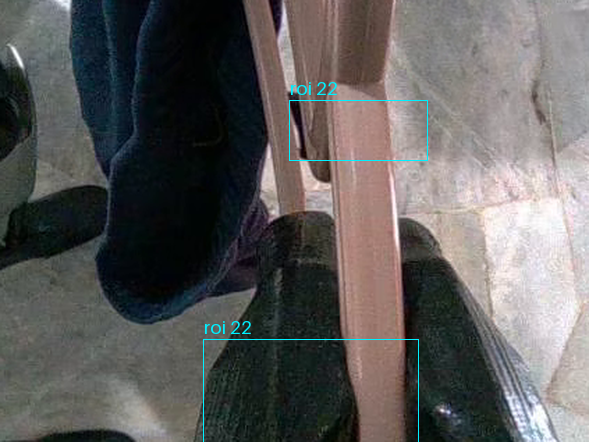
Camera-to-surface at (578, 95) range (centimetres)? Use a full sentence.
The depth at the surface at (578, 95) is 95.3 cm.
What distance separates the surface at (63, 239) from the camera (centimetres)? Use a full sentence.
From the viewpoint of this photo, the surface at (63, 239) is 69.8 cm away.
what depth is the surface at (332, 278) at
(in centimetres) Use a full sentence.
The surface at (332, 278) has a depth from the camera of 6.8 cm.
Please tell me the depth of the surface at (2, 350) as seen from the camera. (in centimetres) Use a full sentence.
In camera coordinates, the surface at (2, 350) has a depth of 66.7 cm.
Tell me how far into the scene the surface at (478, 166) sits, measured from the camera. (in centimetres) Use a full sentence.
Looking through the camera, the surface at (478, 166) is about 87.0 cm away.
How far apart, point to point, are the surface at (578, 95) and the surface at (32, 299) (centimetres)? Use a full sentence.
The distance from the surface at (578, 95) to the surface at (32, 299) is 91.1 cm.
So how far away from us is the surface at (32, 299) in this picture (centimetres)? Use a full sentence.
The camera is separated from the surface at (32, 299) by 68.8 cm.
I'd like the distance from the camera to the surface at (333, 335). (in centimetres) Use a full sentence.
The depth of the surface at (333, 335) is 6.2 cm.
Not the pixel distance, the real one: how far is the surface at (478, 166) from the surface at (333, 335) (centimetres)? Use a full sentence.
The distance of the surface at (478, 166) from the surface at (333, 335) is about 86.3 cm.
